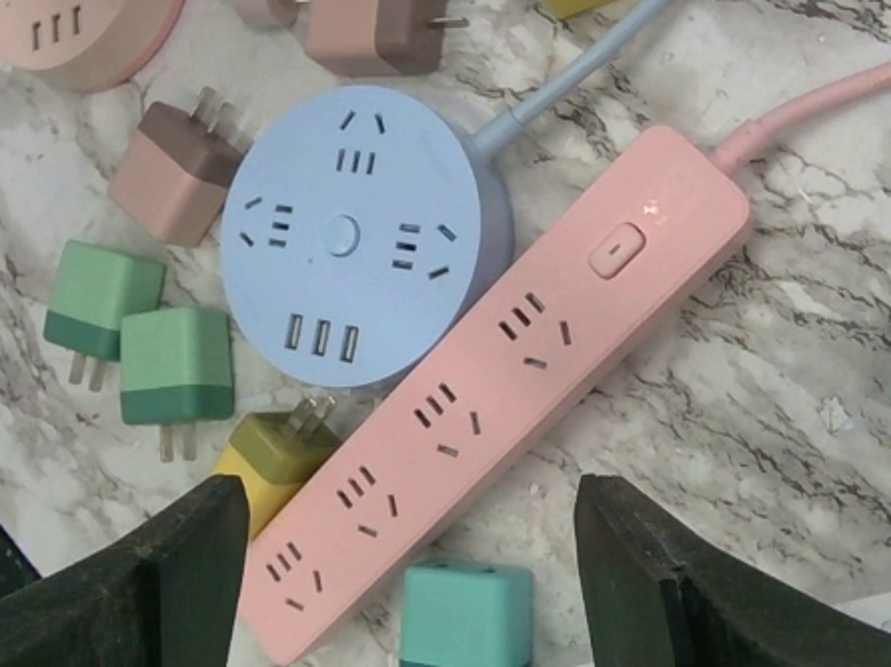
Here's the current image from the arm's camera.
Looking at this image, is the gripper to the left of the round blue hub? No
Would the long pink power strip require a move to the left to line up with the stationary gripper? Yes
Is 2 cm of forward travel enough to carry the fingertips beyond the point where they line up with the teal plug? No
Sideways direction to move the gripper toward the teal plug? right
which way does the teal plug move in the image to get to the long pink power strip, up or down? up
